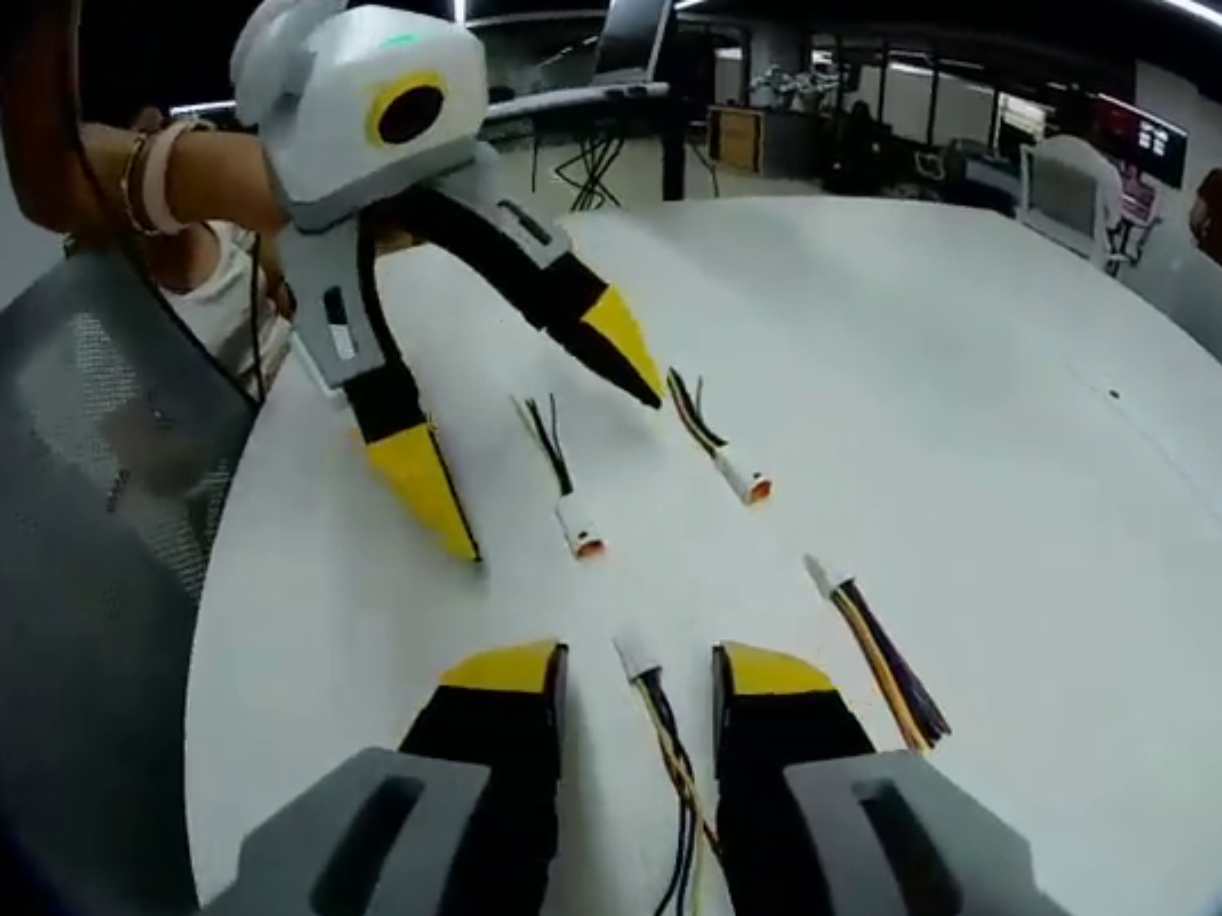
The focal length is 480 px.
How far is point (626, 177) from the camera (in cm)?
320.2
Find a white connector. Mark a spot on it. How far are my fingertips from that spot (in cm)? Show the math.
Where the fingertips would meet: at (668, 629), depth ≈ 12.8 cm
White connector: at (745, 480), depth ≈ 18.4 cm
Forward = object depth − fingertip depth = 18.4 − 12.8 = 5.6 cm
Right of the fingertips ≈ 3.5 cm
Down from the fingertips ≈ -3.7 cm
Distance = √(forward² + right² + down²) = √(5.6² + 3.5² + (-3.7)²) = 7.6 cm
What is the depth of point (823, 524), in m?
0.17
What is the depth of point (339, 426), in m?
0.23
